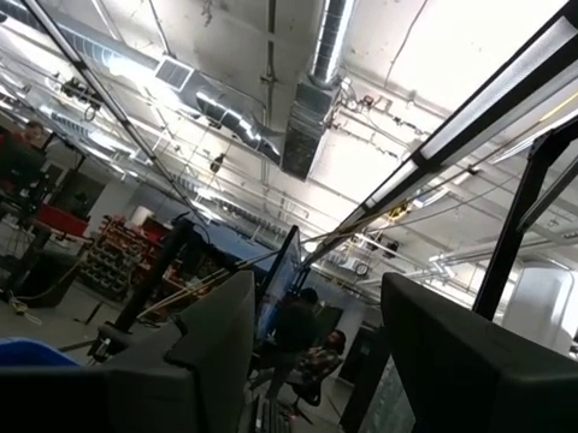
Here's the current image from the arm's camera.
Of the pair point (423, 347) and point (574, 288), the one farther out is point (574, 288).
Between point (481, 33) and point (258, 51), the lens is nearest to point (481, 33).
The distance from point (481, 33) to point (423, 347) is 2.06 metres.
